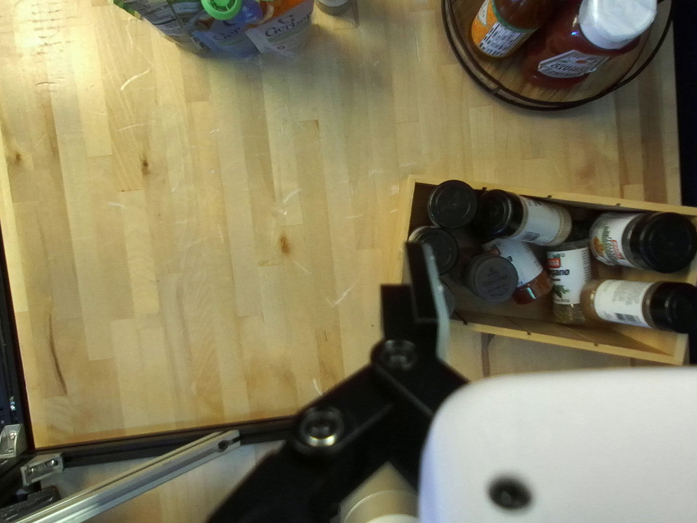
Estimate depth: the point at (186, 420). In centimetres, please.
59.3 cm
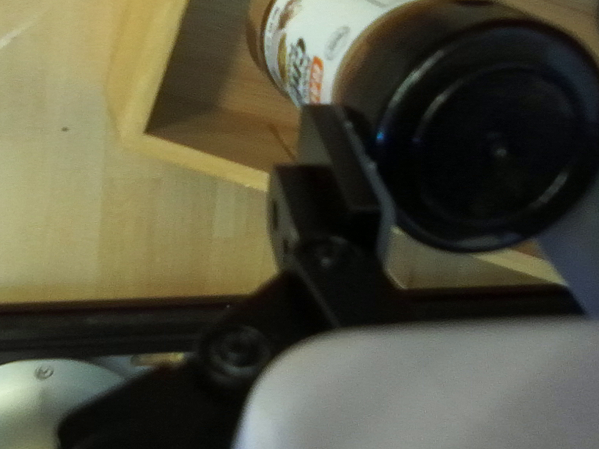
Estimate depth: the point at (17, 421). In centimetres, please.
37.6 cm
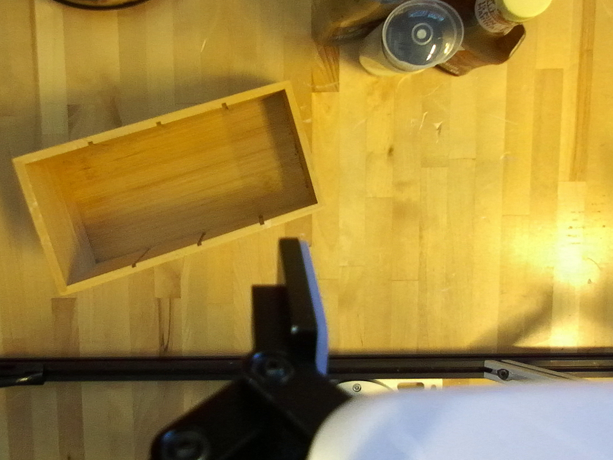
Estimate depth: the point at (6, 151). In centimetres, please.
57.2 cm
